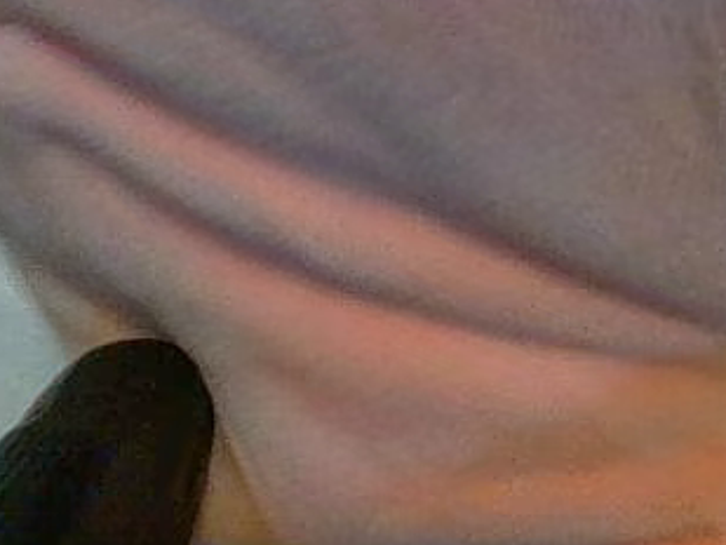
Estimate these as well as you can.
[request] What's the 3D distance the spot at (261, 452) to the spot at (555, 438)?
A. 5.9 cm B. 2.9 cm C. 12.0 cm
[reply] B
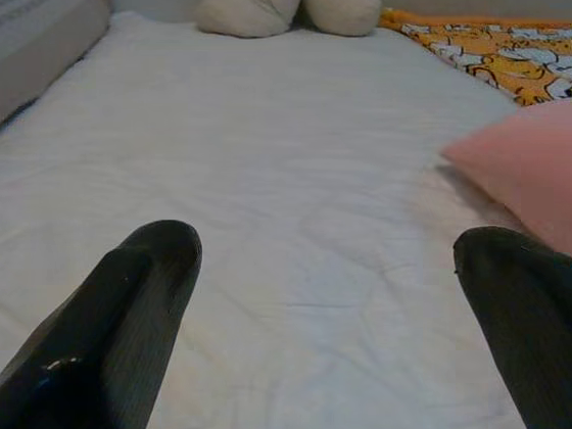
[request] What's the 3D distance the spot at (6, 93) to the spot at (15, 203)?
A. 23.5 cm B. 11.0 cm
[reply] A
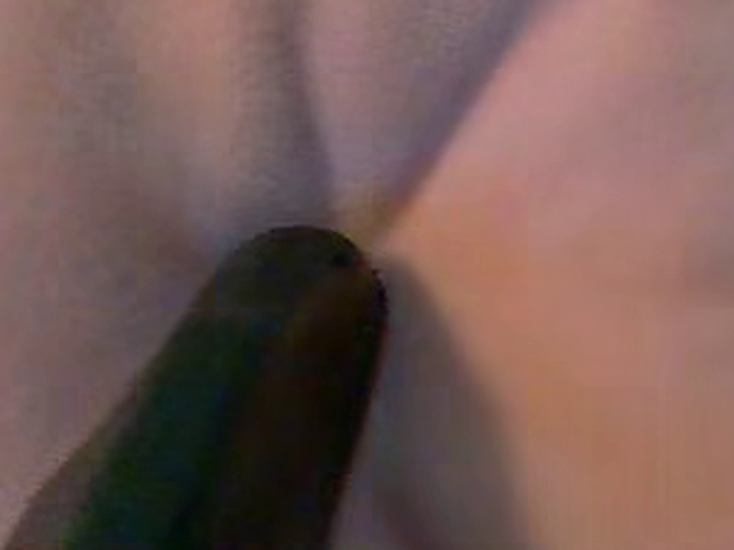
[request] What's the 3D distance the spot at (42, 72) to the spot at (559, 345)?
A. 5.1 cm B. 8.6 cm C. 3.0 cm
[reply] A
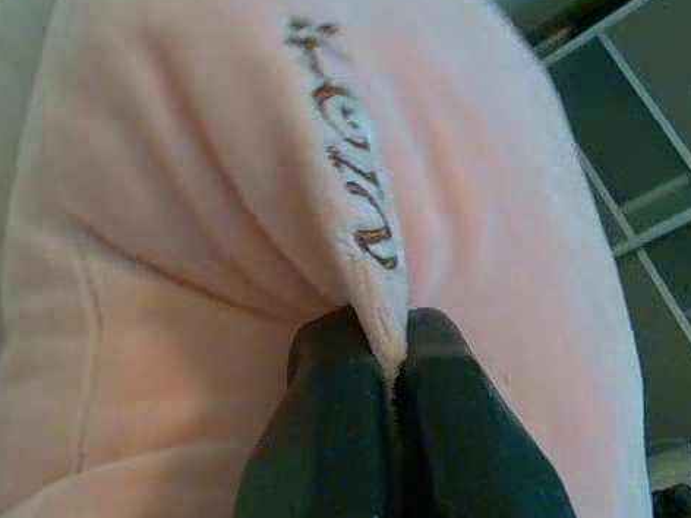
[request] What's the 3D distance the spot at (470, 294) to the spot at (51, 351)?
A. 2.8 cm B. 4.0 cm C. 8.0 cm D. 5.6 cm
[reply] C
